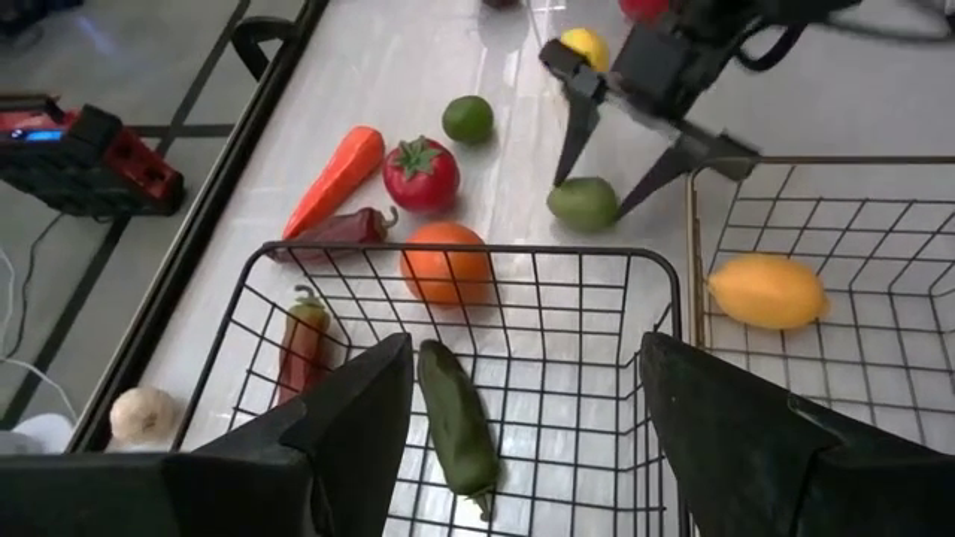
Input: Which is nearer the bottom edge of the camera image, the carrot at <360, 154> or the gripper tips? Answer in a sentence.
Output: The gripper tips are closer to the bottom edge than the carrot at <360, 154>.
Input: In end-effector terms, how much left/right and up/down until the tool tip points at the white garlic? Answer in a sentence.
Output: To face the white garlic head-on, the hand should translate 0.288 metres to the left and 0.182 metres down.
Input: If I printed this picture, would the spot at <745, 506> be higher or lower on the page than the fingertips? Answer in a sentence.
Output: The spot at <745, 506> is lower in the picture.
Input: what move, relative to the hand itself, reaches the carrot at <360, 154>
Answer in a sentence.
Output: The gripper-frame move from the fingertips to the carrot is 0.136 metres to the left, 0.001 metres up and 0.406 metres forward.
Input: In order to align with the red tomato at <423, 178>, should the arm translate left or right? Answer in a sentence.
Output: To reach the red tomato at <423, 178>, the hand has to go left.
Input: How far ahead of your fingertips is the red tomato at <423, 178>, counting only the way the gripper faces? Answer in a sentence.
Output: To be level with the red tomato at <423, 178>, the gripper must still advance 0.332 metres.
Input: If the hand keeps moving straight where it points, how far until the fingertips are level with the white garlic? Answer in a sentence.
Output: The gripper's remaining advance to be level with the white garlic is 0.233 metres.
